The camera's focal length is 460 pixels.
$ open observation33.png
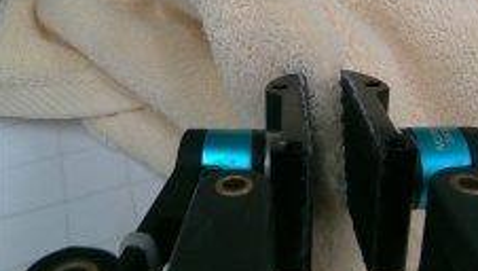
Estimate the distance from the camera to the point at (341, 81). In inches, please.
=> It's roughly 5 inches from the lens.
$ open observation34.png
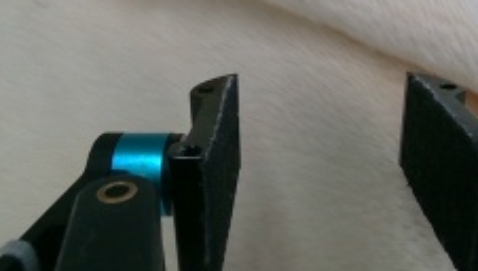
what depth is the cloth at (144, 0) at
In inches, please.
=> Roughly 8 inches.
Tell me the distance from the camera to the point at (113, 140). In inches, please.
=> Roughly 3 inches from the viewpoint.
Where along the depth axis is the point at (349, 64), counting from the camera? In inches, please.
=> Looks like 7 inches.
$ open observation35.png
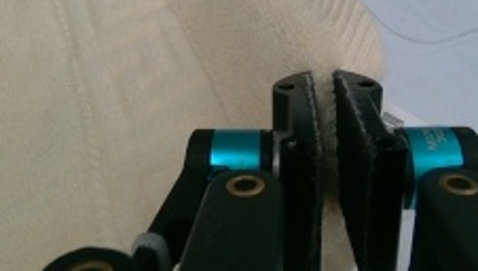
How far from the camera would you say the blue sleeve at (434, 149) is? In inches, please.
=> The blue sleeve at (434, 149) sits about 3 inches away.
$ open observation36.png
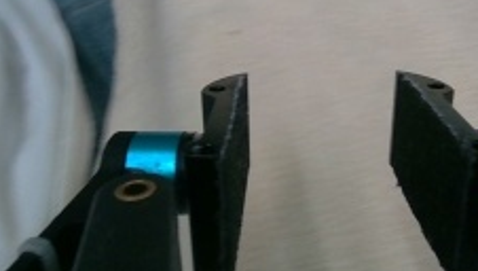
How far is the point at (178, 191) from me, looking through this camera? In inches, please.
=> That's 3 inches.
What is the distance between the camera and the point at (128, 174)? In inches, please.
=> Depth: 3 inches.
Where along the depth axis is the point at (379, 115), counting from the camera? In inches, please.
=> Close to 7 inches.
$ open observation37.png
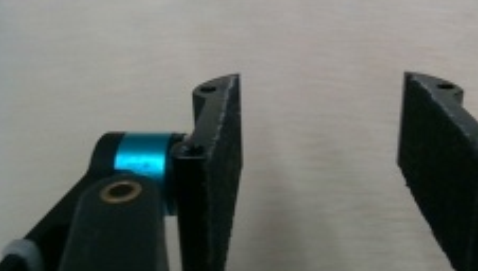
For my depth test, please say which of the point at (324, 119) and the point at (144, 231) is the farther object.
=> The point at (324, 119) is farther.
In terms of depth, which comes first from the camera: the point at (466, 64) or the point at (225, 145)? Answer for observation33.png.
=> The point at (225, 145) sits closer.
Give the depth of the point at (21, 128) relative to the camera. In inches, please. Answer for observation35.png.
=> 8 inches, roughly.
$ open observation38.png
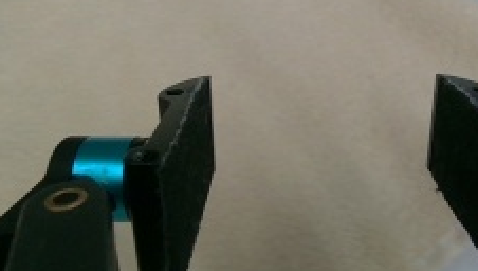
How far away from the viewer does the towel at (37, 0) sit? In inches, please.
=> About 8 inches from the camera.
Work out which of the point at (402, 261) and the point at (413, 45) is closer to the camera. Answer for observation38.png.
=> The point at (402, 261) is the nearer one.
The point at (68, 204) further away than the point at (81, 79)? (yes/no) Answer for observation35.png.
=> No
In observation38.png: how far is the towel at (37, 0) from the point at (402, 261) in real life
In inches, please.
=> Approximately 7 inches.
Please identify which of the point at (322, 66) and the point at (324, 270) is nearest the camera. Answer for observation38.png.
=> Closer: the point at (324, 270)
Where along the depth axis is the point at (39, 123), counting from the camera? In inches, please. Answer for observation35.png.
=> 9 inches from the camera.
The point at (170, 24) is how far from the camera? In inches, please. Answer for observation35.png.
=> The depth is 10 inches.
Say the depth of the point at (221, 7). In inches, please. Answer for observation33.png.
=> I'd estimate 6 inches.
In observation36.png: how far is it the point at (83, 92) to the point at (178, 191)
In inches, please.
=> Straight line: 8 inches.
